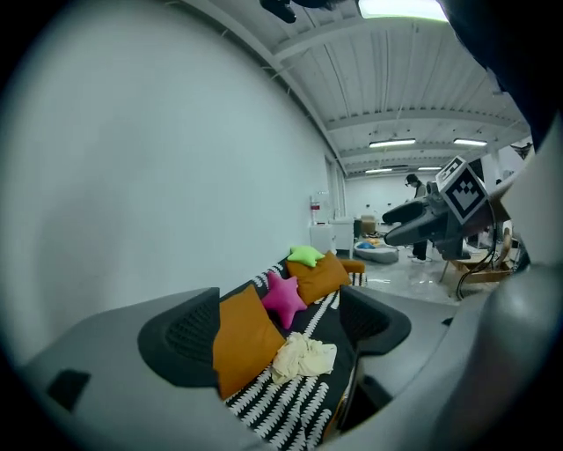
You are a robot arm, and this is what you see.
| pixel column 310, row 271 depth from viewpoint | 1.10 metres |
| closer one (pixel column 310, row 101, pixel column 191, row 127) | Pixel column 191, row 127 |
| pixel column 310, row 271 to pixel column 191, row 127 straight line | 1.31 metres |
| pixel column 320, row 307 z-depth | 0.88 metres |
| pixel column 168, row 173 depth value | 0.47 metres |
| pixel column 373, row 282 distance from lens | 1.75 metres |
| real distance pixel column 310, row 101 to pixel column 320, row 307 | 3.14 metres |
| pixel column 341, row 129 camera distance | 2.59 metres |
